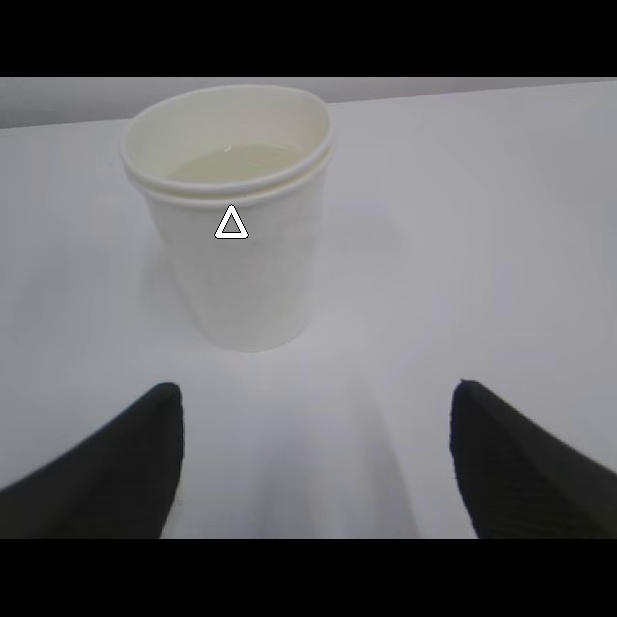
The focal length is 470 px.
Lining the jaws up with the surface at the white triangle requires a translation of 0.03 m to the left and 0.04 m up.
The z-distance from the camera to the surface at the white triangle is 0.14 m.
